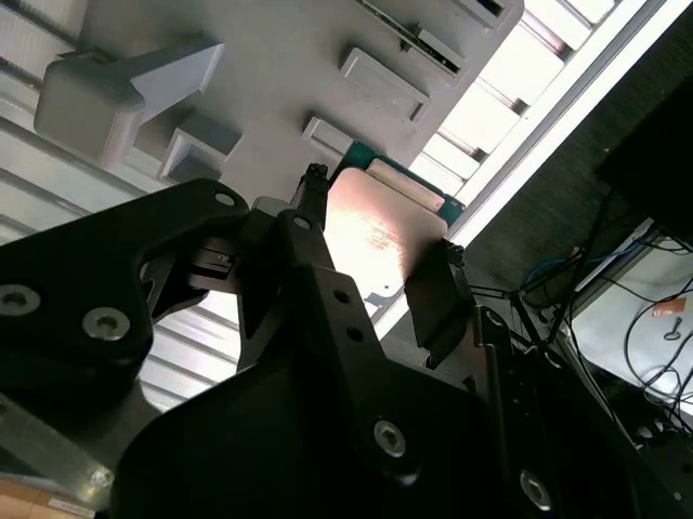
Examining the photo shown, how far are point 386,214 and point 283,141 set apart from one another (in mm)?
172

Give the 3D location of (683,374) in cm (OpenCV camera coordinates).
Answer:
(112.8, 39.0, 141.2)

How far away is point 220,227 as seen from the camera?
10.1 centimetres

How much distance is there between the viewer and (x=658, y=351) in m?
1.359

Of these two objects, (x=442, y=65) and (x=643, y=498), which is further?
(x=442, y=65)

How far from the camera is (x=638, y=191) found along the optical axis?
104.2 cm

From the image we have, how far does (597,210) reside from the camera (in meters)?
1.250

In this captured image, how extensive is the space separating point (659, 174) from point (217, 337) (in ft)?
3.614

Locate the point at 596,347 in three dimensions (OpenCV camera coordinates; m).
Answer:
(0.794, 0.285, 1.346)

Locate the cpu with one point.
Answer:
(377, 233)

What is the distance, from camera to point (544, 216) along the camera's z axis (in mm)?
1266

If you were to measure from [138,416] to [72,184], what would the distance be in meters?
0.317

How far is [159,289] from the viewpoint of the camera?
0.315 ft

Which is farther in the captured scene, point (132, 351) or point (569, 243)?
point (569, 243)

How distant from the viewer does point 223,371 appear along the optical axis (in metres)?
0.419

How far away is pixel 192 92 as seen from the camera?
25.8 cm

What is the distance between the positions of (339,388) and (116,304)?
0.123 feet

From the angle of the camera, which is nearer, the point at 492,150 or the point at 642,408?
the point at 492,150
